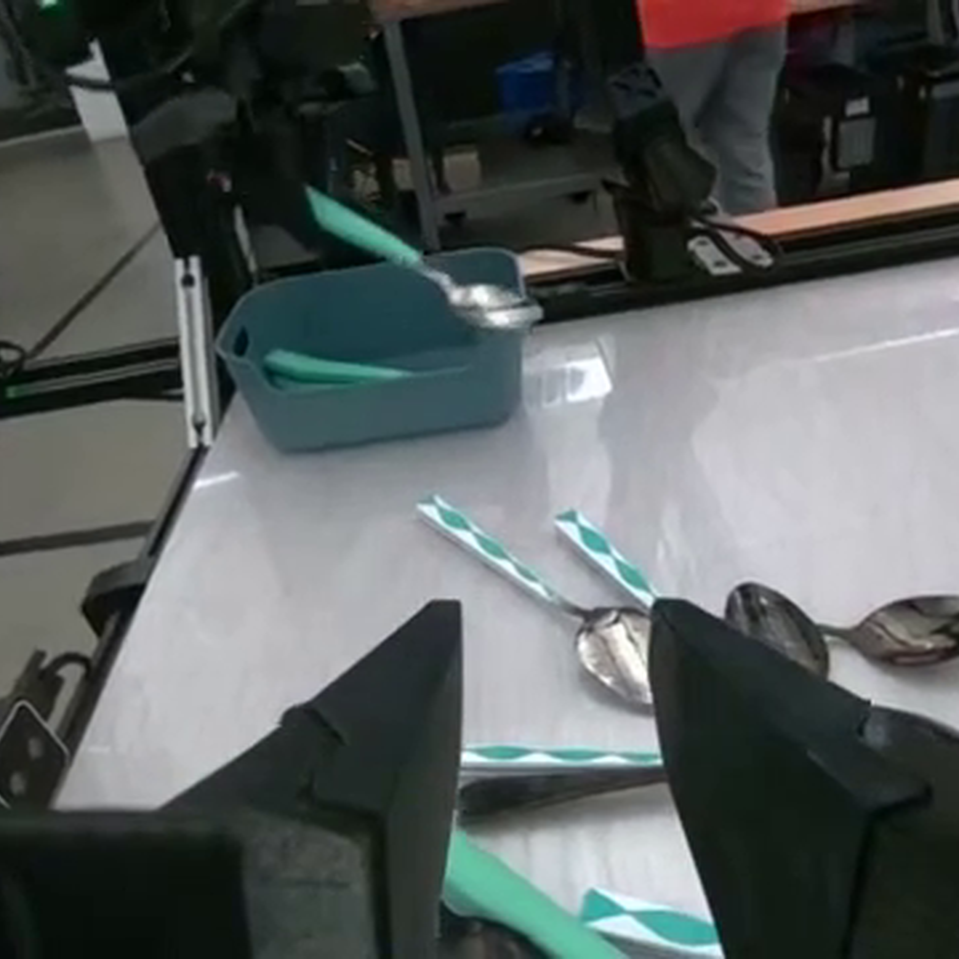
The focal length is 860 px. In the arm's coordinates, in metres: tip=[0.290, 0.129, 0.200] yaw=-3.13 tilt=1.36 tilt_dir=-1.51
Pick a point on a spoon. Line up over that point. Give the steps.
Spoon: at (611, 638)
Where the gripper would land: below the image
Gap right in the image ~ 0.011 m
Gap up in the image ~ 0.205 m
Image right, in the arm's axes = (cos(yaw), sin(yaw)) = (cos(-3.13), sin(-3.13)) = (-1.000, -0.012)
Image up, in the arm's axes = (-sin(yaw), cos(yaw)) = (0.012, -1.000)
Move = gap right * image right + gap up * image up = 0.011 * (-1.000, -0.012) + 0.205 * (0.012, -1.000) = (-0.009, -0.205) m
Goal = tip + move = (0.290, 0.129) + (-0.009, -0.205) = (0.281, -0.076) m
Length of the move = sqrt((-0.009)**2 + (-0.205)**2) = 0.205 m
Lined up already (within 0.02 m)? 0.205 >= 0.02, so no
